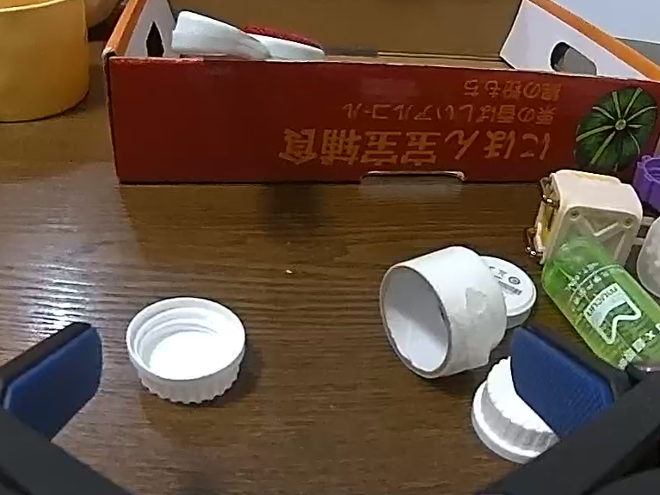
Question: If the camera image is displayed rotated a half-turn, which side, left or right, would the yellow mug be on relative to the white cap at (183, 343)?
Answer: right

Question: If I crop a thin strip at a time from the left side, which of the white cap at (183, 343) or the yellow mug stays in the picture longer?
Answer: the white cap

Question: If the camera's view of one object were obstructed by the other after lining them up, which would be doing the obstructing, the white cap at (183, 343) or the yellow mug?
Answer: the white cap

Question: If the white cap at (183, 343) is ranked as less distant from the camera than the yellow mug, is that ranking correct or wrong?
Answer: correct

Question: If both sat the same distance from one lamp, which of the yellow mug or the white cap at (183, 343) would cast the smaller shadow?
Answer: the white cap

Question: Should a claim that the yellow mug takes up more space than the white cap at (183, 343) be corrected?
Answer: no

